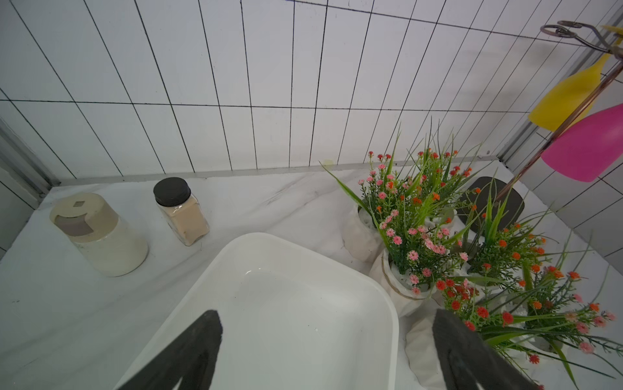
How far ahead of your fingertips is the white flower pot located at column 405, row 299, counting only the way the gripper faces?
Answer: about 13.9 cm
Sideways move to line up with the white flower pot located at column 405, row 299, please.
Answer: 11.3 cm right
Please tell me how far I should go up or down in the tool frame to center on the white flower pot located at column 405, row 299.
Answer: 16.0 cm down
